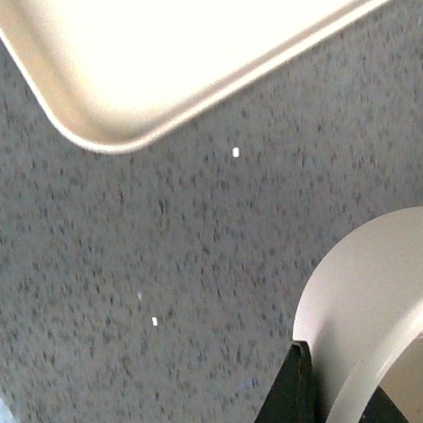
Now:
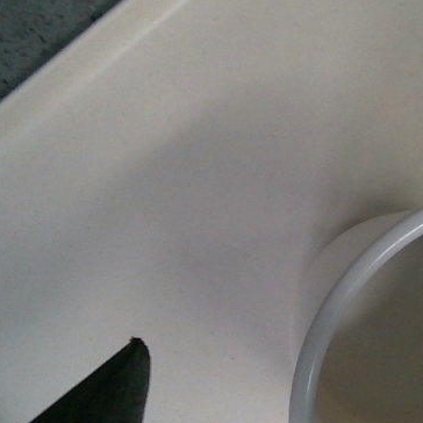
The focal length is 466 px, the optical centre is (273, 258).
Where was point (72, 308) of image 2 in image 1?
out of view
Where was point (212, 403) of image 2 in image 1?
out of view
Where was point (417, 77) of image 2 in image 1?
out of view
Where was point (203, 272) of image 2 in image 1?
out of view
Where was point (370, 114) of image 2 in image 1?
out of view
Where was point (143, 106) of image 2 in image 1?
out of view
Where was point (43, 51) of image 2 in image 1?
out of view
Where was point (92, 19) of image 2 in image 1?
out of view
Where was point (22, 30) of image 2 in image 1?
out of view
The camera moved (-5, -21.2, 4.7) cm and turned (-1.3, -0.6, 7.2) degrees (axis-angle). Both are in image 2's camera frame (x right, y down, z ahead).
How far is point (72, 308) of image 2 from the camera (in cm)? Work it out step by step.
Same point in image 1: out of view, so can't triangulate
Depth by eye ≈ 17.3 cm
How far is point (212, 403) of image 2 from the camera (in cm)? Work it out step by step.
Same point in image 1: out of view, so can't triangulate
Depth by eye ≈ 17.3 cm
